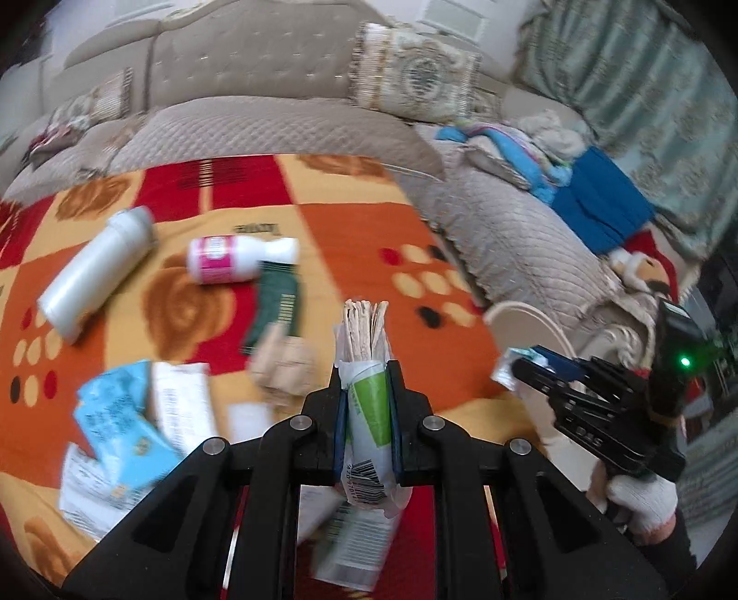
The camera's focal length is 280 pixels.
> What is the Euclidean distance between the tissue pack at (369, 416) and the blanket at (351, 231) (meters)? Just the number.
0.311
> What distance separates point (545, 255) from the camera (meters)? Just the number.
0.748
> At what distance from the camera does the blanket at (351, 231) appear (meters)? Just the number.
0.373
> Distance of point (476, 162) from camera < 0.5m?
No
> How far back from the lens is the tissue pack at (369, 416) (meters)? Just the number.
0.093
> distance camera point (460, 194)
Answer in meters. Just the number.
1.081
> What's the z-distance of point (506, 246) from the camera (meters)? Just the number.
0.874
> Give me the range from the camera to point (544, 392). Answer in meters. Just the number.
0.171
